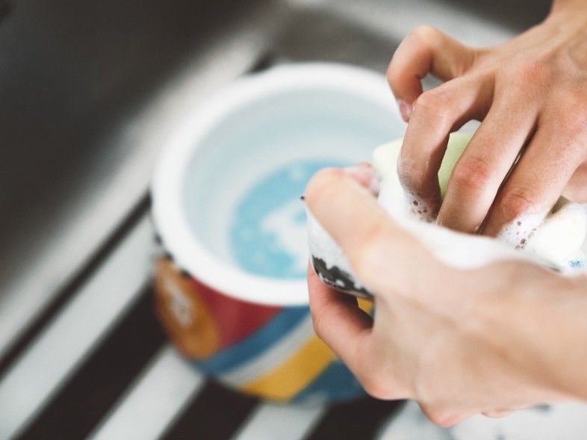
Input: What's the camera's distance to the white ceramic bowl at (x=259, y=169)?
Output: 62.7 cm.
